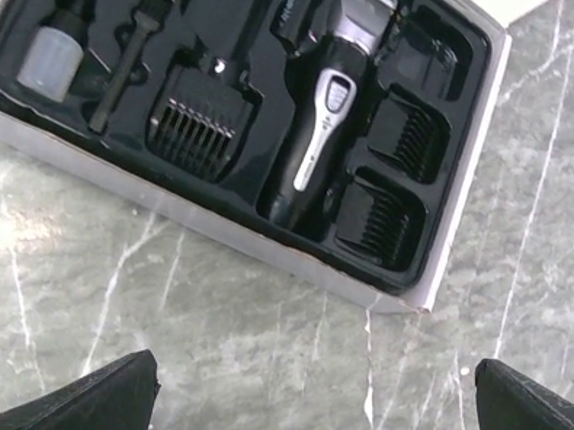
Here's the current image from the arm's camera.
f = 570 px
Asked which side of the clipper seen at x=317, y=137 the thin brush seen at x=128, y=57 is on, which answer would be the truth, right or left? left
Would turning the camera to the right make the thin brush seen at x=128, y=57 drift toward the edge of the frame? yes
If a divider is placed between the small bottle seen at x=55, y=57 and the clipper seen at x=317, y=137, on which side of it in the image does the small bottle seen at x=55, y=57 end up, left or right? left
